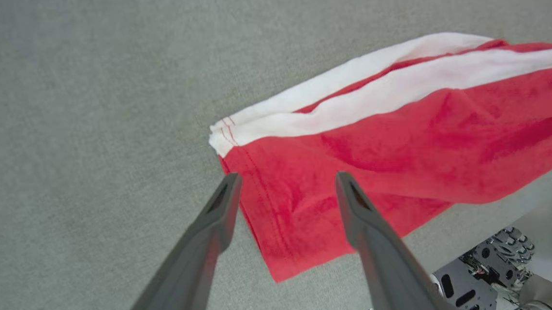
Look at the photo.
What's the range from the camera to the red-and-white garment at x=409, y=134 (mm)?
184 mm
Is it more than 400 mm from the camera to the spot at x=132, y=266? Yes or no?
no
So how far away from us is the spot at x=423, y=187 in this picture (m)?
0.185 m
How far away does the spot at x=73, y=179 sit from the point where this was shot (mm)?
167 mm
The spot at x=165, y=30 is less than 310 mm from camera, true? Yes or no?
yes
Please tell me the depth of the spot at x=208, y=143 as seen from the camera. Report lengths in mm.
175 mm
